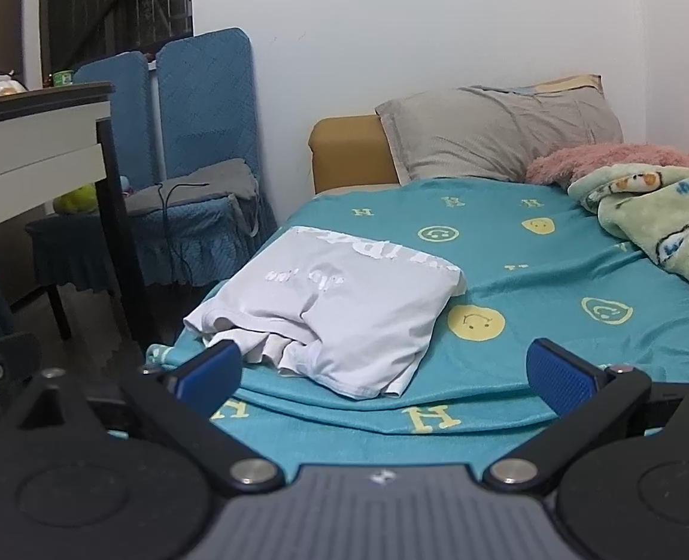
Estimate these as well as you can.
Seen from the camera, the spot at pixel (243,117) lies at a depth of 137 cm.
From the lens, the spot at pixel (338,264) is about 52 cm away.
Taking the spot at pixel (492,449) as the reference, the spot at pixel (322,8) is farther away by 89 cm.
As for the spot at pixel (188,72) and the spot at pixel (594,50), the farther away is the spot at pixel (188,72).
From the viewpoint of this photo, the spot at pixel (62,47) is 151 cm away.
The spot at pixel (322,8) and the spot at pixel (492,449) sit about 134 cm from each other.
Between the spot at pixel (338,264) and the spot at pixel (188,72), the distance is 117 cm.
